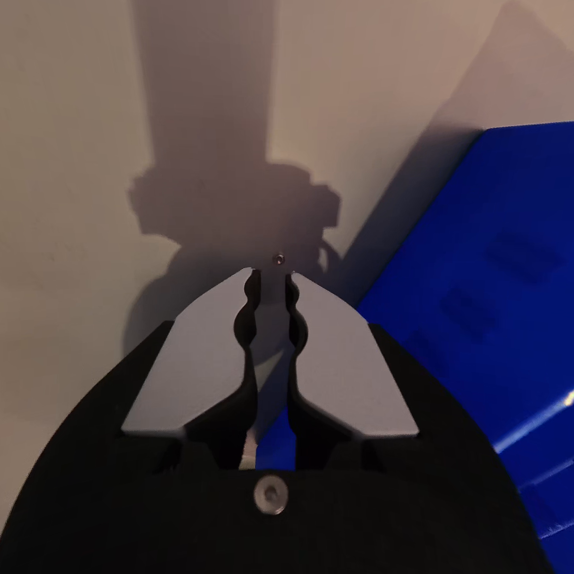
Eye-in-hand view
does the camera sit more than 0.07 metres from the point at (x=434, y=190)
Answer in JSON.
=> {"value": true}
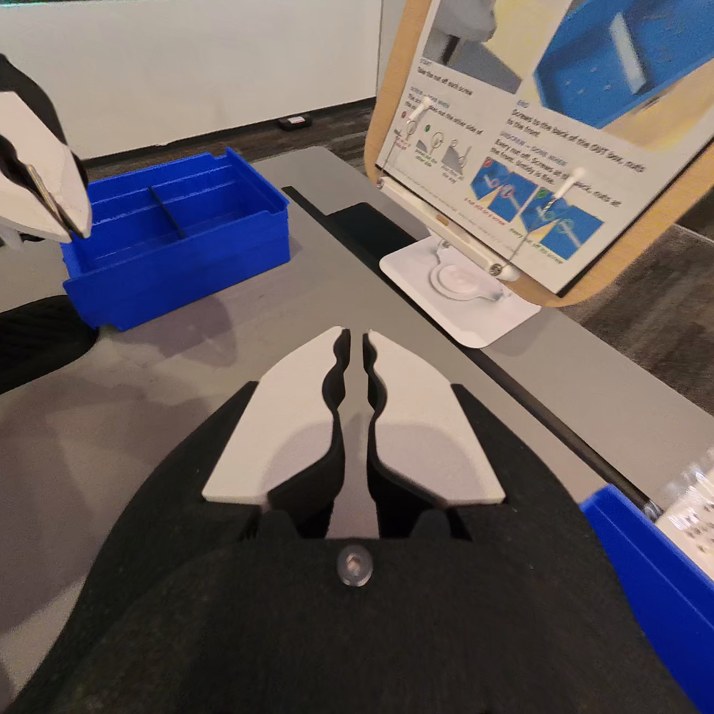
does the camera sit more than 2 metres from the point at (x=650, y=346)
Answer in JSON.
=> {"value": false}
